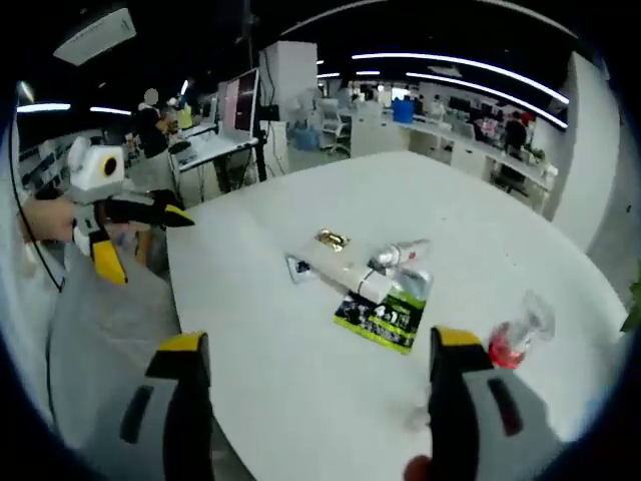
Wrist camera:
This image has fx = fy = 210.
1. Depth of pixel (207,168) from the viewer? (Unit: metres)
1.699 m
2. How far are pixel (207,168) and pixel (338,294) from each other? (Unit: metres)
1.908 m
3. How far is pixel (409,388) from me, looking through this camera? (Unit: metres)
0.185 m
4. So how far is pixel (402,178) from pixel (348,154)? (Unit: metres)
2.952 m
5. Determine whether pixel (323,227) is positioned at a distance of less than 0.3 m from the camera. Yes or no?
no
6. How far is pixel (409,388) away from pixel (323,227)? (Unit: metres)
0.339 m
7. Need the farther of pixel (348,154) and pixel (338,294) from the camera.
pixel (348,154)
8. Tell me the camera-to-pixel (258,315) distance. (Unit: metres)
0.276 m
